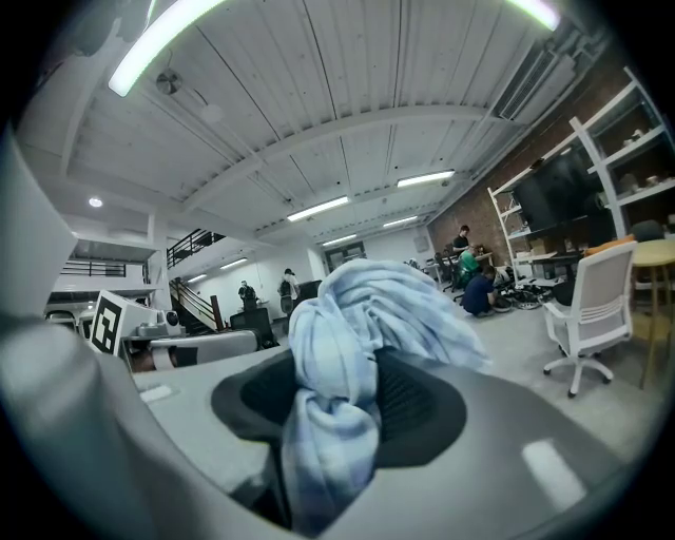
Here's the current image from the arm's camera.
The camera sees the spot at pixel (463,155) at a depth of 2437 mm.
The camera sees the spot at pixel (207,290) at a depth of 4326 mm.
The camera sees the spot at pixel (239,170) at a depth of 1741 mm.
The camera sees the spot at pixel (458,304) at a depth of 2690 mm.
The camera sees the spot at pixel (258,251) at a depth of 4560 mm.
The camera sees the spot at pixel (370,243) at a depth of 5008 mm.
